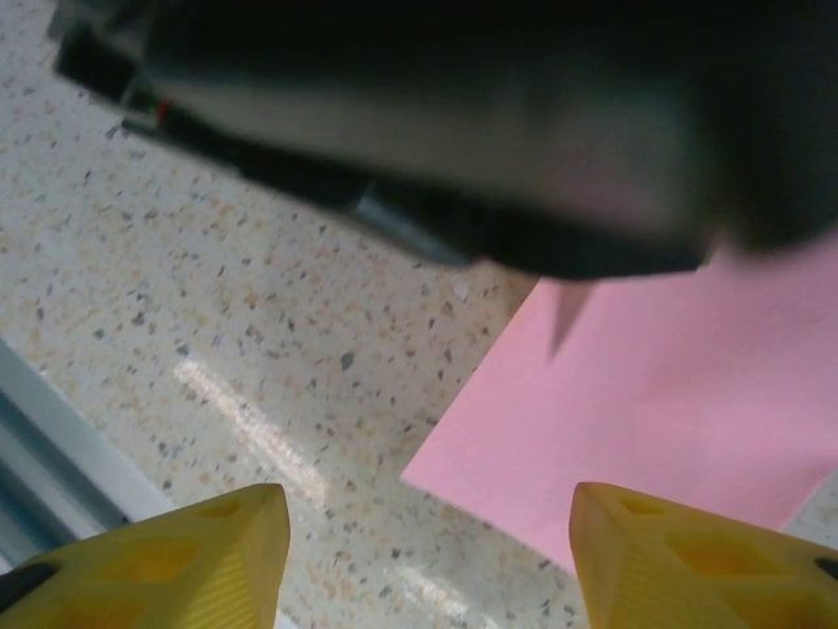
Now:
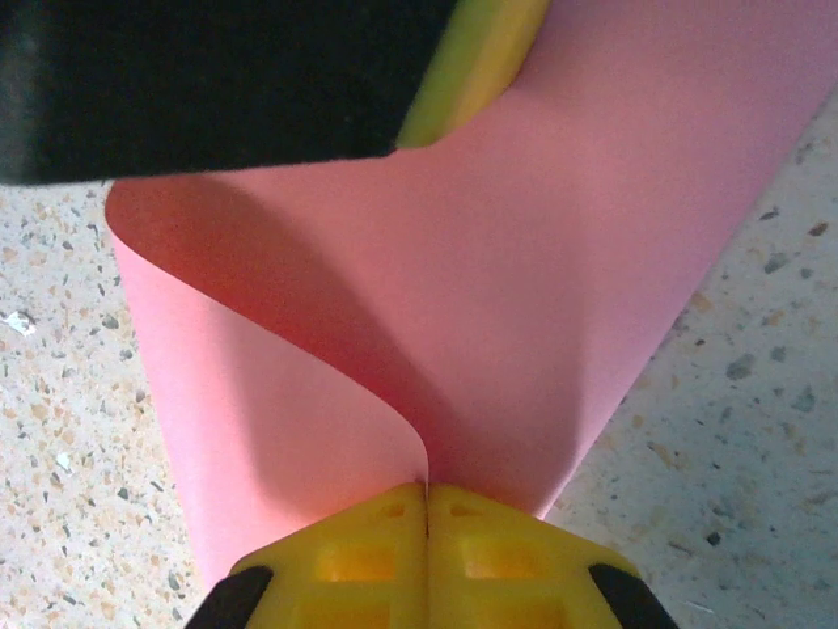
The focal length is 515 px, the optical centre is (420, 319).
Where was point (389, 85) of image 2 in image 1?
moved
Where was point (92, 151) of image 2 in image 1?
moved
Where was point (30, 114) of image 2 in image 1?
moved
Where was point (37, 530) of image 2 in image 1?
[410, 355]
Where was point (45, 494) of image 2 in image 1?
[429, 322]
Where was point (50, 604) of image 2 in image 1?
[407, 427]
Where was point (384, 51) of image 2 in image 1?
moved
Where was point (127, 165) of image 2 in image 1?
moved
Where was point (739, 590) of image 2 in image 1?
out of view
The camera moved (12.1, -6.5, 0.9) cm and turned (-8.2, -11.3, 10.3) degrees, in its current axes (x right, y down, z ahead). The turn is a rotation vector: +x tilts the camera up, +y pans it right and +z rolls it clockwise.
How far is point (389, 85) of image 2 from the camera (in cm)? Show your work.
Match in image 1: it moved, so can't triangulate
Estimated depth ≈ 4.9 cm
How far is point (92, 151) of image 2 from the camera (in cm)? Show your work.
Match in image 1: it moved, so can't triangulate
Estimated depth ≈ 4.0 cm
